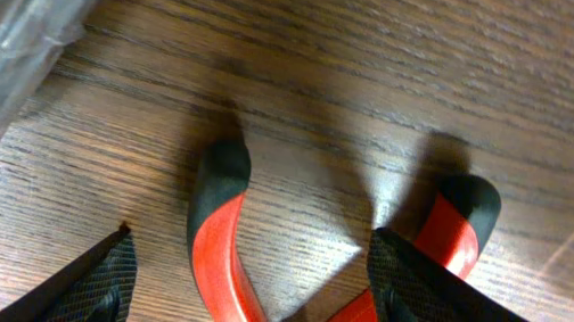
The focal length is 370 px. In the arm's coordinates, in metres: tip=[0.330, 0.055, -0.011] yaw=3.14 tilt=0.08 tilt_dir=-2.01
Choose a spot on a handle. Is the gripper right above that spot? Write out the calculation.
Handle: at (223, 173)
Spot straight below the gripper: (249, 243)
Error right in the image ~ -0.006 m
Error up in the image ~ 0.028 m
Image right, in the arm's axes = (cos(yaw), sin(yaw)) = (cos(3.14), sin(3.14)) = (-1.000, 0.002)
Image up, in the arm's axes = (-sin(yaw), cos(yaw)) = (-0.002, -1.000)
Move = error right * image right + error up * image up = -0.006 * (-1.000, 0.002) + 0.028 * (-0.002, -1.000) = (0.006, -0.028) m
Target = tip + move = (0.330, 0.055) + (0.006, -0.028) = (0.336, 0.027) m
Length of the move = sqrt(0.006**2 + (-0.028)**2) = 0.029 m
Lined up (within 0.02 m)? 0.029 >= 0.02, so no
